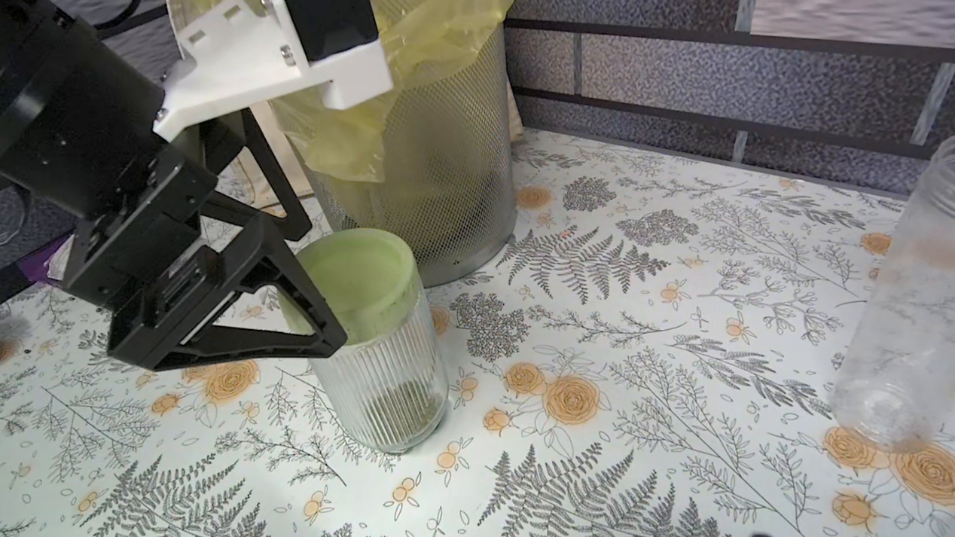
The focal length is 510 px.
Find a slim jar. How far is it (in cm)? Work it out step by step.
Location: (382, 378)
Edges: (343, 231), (400, 452)
Apparent size = sqrt((400 - 343)**2 + (452 - 231)**2) = 228 px
True size ~ 14.9 cm
Distance = focal length * true size / apparent size = 510 * 14.9 / 228 = 33.3 cm
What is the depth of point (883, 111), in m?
0.48
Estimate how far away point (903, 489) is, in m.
0.30
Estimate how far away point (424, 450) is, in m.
0.36
